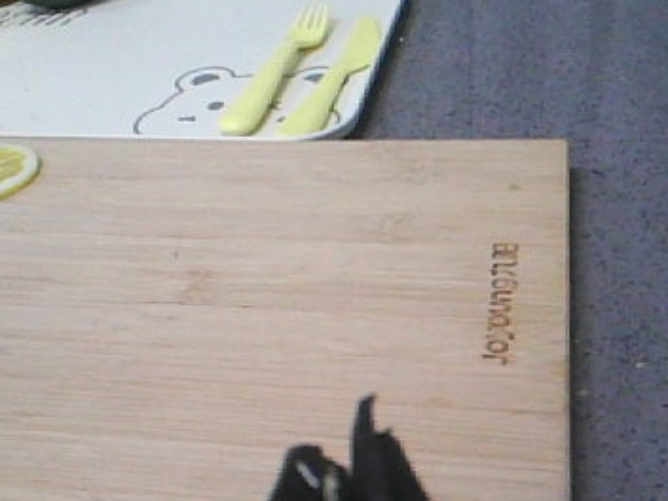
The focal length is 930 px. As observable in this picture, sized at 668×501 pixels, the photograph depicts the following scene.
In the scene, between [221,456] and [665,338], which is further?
[665,338]

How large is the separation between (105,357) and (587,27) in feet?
1.250

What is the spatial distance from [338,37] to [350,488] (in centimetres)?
52.0

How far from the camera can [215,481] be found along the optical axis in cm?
28.7

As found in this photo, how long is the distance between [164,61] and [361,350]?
1.066ft

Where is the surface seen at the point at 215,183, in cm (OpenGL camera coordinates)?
(-5.5, 3.1, -43.4)

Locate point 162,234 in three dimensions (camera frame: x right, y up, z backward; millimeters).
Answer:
(-74, 7, -403)

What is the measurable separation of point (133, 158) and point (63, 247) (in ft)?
0.247

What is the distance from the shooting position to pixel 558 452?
0.928ft

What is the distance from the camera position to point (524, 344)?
323mm

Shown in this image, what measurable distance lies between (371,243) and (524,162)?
0.089 metres

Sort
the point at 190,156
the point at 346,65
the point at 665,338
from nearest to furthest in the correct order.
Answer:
the point at 665,338, the point at 190,156, the point at 346,65

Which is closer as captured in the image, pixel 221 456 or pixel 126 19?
pixel 221 456

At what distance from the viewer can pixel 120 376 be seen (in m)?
0.330

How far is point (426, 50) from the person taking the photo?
0.575m

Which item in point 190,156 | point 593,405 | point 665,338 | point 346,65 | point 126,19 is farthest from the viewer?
point 126,19

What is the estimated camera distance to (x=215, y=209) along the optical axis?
1.359ft

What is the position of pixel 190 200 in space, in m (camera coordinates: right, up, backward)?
(-0.065, 0.023, -0.424)

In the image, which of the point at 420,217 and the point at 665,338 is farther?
the point at 420,217

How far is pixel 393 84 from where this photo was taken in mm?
539

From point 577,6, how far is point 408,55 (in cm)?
12.3

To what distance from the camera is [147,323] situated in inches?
13.92

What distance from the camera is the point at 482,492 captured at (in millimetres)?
273
